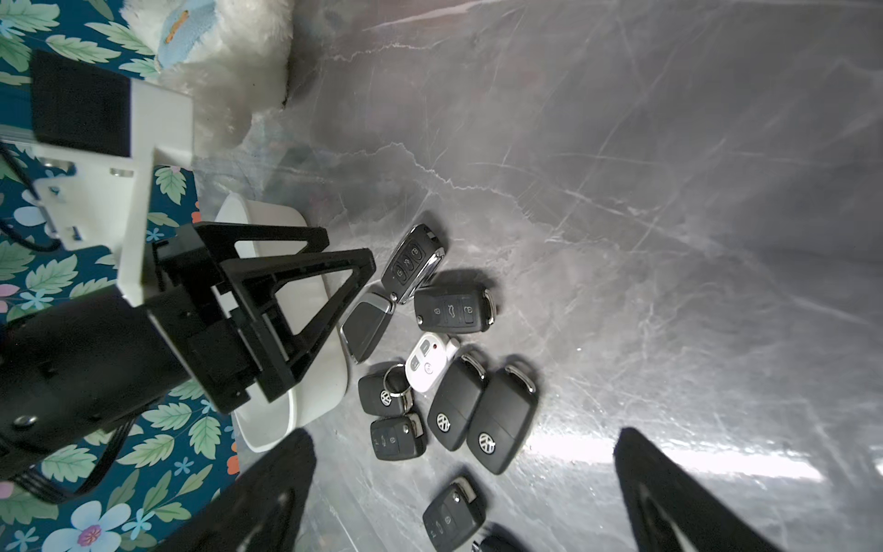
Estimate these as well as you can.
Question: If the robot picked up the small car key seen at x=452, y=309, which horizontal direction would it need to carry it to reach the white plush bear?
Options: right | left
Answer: left

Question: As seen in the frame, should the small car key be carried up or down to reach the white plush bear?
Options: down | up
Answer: up

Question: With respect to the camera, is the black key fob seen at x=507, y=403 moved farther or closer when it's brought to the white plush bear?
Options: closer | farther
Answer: farther

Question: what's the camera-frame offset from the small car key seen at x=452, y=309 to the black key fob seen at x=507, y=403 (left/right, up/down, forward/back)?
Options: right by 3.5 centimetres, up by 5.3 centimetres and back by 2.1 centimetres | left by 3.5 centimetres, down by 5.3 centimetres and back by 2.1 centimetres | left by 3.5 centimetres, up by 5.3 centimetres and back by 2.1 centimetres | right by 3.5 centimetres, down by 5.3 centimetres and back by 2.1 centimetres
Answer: right by 3.5 centimetres, down by 5.3 centimetres and back by 2.1 centimetres

